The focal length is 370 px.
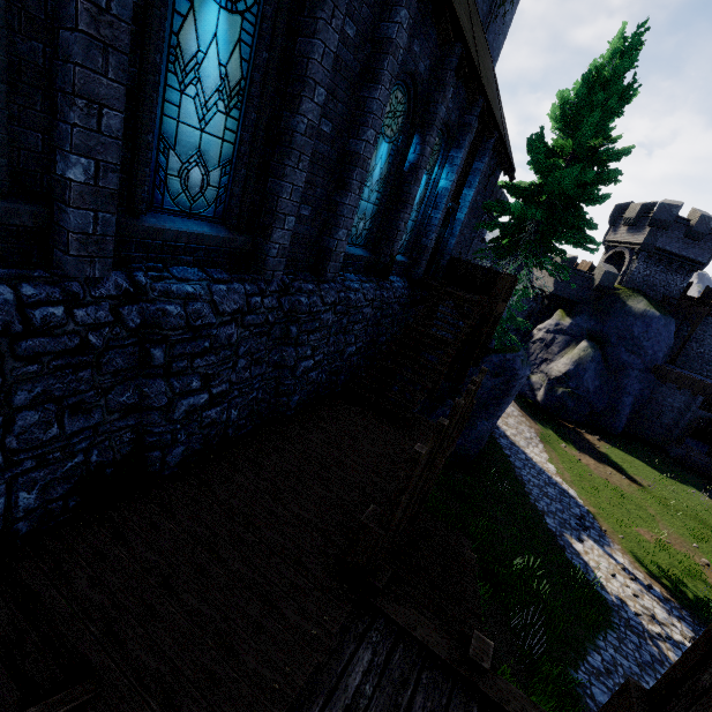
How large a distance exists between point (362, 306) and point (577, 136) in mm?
12645

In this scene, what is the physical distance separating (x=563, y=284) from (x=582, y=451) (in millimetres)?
15677

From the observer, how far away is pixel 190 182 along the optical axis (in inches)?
198

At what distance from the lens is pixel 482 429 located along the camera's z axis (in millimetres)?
17195

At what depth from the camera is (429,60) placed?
8.70m

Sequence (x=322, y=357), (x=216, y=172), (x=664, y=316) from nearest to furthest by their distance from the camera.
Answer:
(x=216, y=172) < (x=322, y=357) < (x=664, y=316)

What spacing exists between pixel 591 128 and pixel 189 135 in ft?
52.2

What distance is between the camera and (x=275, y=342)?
7220 mm

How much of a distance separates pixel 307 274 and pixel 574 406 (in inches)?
1097

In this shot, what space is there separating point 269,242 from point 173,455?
3.71m

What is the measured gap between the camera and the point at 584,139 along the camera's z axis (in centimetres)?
1475

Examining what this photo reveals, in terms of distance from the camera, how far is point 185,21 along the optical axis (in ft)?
13.6

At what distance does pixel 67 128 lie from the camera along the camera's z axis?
3382mm

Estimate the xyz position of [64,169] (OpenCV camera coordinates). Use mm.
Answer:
(-2836, -1815, 3518)

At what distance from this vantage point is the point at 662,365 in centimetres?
2885

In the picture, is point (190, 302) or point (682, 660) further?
point (190, 302)

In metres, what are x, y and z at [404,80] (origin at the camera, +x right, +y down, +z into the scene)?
(1.07, -6.14, 8.16)

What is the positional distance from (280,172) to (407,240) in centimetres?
721

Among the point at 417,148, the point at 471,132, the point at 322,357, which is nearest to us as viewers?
the point at 322,357

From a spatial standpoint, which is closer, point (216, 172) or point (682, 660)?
point (682, 660)

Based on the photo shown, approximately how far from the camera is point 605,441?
2677 cm

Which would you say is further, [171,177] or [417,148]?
[417,148]

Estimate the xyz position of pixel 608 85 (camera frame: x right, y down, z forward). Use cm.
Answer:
(984, -1054, 1444)
